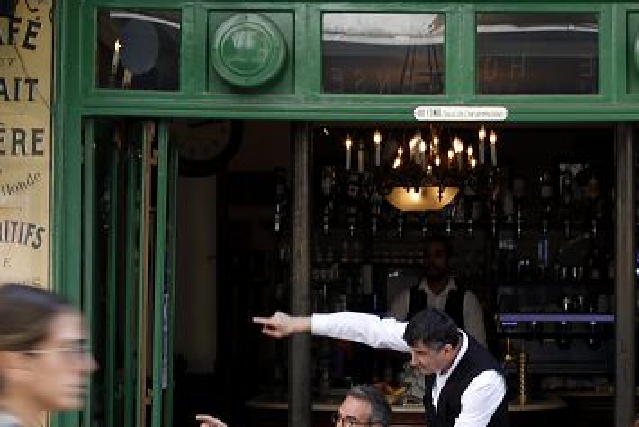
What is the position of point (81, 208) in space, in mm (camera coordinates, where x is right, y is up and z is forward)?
(-1193, 25, 8990)

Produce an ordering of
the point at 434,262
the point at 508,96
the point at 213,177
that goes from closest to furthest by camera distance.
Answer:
the point at 508,96
the point at 434,262
the point at 213,177

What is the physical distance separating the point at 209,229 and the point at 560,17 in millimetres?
7126

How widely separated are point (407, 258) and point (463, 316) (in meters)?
1.55

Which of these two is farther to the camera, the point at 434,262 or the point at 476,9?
the point at 434,262

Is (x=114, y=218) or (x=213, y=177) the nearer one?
(x=114, y=218)

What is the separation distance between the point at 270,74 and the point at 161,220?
3.36ft

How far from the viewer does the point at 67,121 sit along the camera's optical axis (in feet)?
29.3

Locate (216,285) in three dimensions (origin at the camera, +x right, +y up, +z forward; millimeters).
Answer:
(-896, -630, 15568)

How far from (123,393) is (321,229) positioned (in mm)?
5363

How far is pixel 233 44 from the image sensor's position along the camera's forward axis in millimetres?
8904

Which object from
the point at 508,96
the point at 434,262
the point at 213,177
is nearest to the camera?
the point at 508,96

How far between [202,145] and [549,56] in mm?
6814

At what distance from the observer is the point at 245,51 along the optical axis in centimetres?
889

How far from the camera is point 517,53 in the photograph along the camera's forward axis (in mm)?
8938

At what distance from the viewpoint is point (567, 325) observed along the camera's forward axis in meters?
14.4

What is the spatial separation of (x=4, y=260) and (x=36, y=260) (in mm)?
160

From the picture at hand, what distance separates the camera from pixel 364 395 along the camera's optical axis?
832 cm

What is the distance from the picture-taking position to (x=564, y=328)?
14449 millimetres

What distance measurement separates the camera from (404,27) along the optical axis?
9004mm

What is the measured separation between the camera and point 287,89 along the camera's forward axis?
29.4 ft

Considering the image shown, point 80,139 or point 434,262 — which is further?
point 434,262

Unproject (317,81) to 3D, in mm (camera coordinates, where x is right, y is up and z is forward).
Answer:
(-8, 656, 8950)
